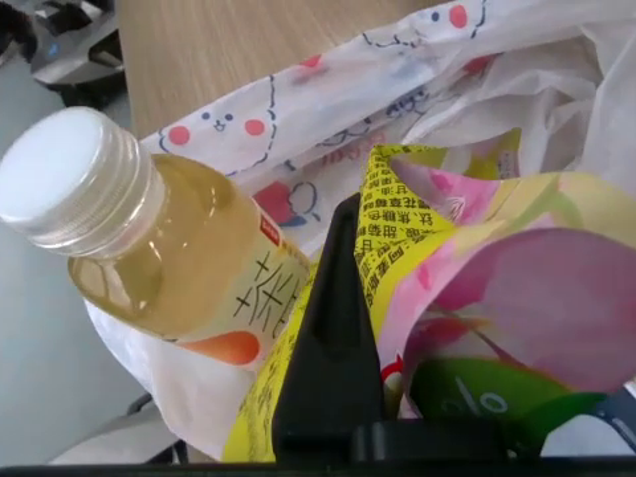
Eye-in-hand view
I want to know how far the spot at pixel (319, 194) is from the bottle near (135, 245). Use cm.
roughly 19.2 centimeters
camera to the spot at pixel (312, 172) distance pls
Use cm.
roughly 30.9 centimeters
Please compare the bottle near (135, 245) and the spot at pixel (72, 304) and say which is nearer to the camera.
the bottle near (135, 245)
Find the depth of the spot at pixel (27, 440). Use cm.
roughly 116.7 centimeters
